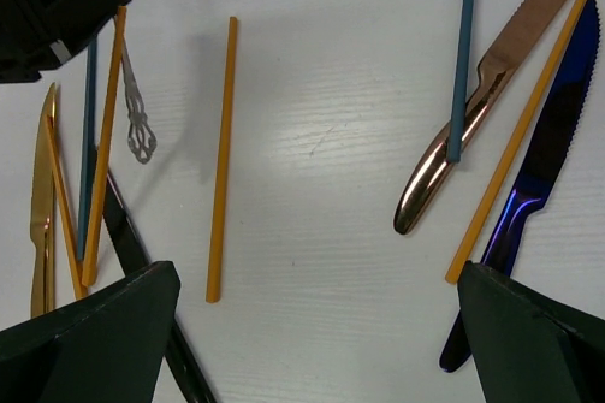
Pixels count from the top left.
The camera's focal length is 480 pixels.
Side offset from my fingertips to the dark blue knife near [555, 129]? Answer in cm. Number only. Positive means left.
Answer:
-12.6
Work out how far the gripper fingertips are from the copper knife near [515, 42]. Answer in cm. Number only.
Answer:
18.9
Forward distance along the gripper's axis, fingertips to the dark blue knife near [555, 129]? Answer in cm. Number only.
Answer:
11.2
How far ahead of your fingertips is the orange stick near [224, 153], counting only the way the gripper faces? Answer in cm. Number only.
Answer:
14.5
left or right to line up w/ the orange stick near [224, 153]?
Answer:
left
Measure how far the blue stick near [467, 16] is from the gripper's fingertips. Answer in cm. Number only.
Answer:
19.0
